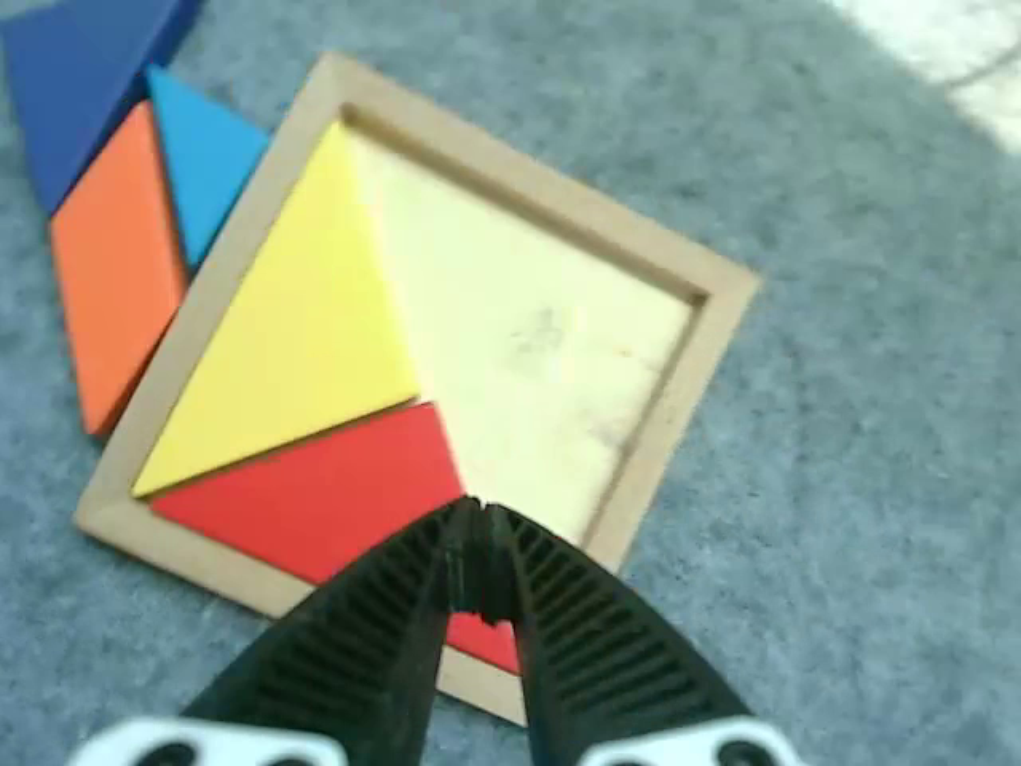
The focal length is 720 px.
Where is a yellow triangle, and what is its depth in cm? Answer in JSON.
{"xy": [307, 355], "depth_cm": 16.8}
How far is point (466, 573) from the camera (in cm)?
11.3
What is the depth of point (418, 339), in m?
0.177
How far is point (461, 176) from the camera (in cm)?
17.7
